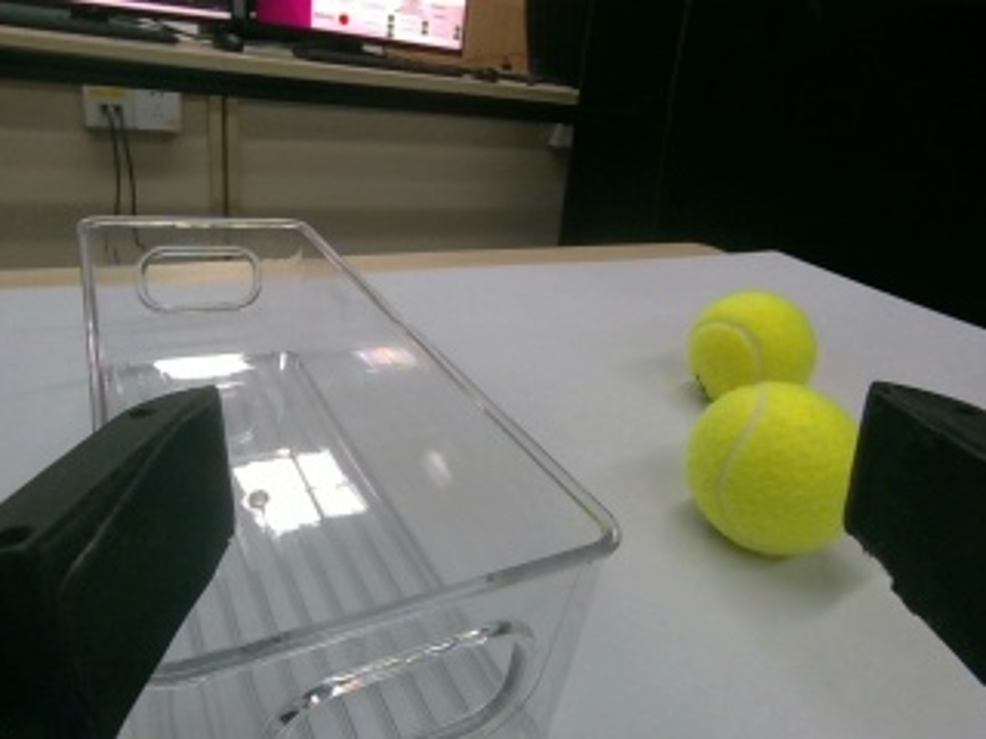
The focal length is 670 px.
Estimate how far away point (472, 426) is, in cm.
20.0
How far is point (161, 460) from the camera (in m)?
0.075
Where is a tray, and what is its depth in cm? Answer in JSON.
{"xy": [383, 623], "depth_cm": 12.3}
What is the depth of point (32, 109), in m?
1.222
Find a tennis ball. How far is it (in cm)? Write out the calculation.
Pixel: (771, 438)
Opposite edges: (755, 549), (781, 381)
Size in the image = sqrt((781 - 755)**2 + (549 - 381)**2) = 170 px
Actual size ~ 6.3 cm
Depth = focal length * actual size / size in the image = 670 * 6.3 / 170 = 24.8 cm
